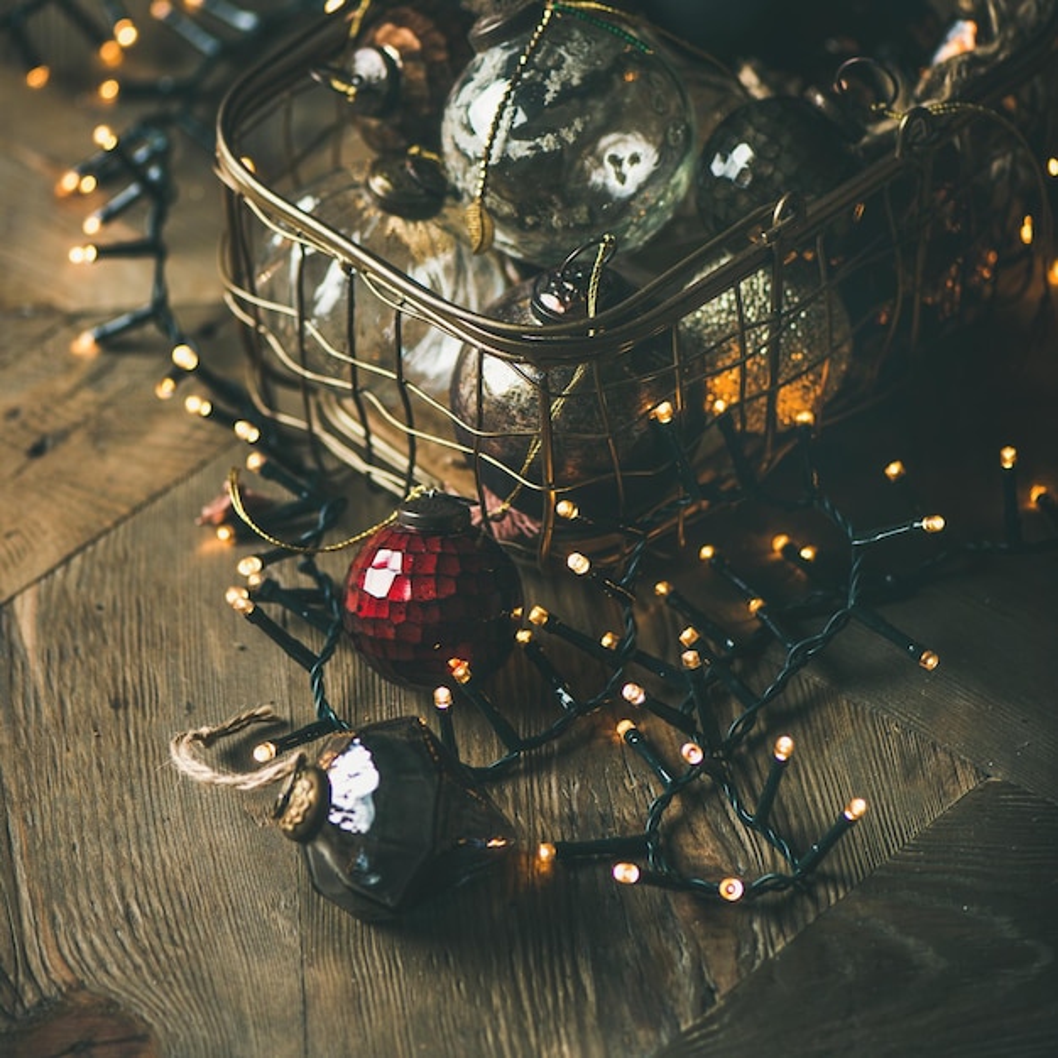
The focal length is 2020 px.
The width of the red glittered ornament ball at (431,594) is sixty-four millimetres.
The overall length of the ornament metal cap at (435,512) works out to twenty-six millimetres.
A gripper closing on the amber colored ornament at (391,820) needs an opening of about seventy millimetres.
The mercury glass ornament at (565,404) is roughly eighty-seven millimetres across.
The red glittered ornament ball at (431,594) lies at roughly seven hundred thirty-four millimetres from the camera.
